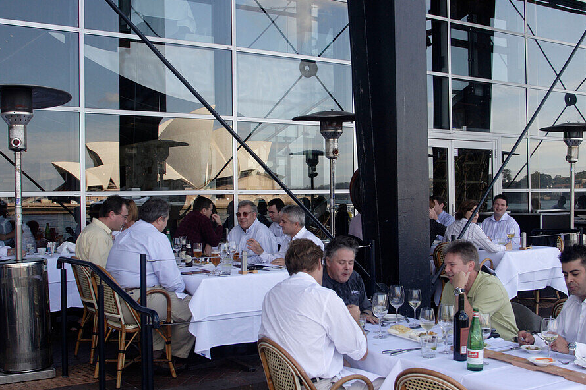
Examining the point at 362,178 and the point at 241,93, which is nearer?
the point at 362,178

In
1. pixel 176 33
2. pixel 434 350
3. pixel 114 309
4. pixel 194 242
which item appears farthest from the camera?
pixel 176 33

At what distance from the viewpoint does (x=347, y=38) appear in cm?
1108

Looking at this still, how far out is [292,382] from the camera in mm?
3202

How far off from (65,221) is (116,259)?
11.2ft

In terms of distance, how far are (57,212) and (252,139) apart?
320 centimetres

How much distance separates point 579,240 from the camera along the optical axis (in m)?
9.90

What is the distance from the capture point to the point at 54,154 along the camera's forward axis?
28.3 feet

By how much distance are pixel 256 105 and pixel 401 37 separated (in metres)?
5.13

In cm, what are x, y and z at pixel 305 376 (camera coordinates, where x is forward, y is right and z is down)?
(310, 6, 93)

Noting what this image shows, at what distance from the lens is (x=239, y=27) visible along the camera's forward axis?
10.1 m

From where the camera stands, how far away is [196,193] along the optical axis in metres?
9.51

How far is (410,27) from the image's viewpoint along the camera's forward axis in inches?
207

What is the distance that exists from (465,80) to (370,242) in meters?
8.49

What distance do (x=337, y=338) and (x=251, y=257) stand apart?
3.68 metres

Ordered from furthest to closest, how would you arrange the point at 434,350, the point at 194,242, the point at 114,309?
the point at 194,242 → the point at 114,309 → the point at 434,350

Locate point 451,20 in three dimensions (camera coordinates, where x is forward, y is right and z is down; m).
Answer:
(12.61, 3.36, -3.68)

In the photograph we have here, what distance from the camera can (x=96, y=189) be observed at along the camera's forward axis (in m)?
8.80

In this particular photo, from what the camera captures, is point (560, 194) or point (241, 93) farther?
point (560, 194)

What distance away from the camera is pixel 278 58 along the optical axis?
10382mm

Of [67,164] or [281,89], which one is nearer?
[67,164]

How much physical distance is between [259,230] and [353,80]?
8.27 feet

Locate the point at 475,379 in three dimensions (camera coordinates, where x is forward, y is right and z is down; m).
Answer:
(2.81, 0.86, 0.86)
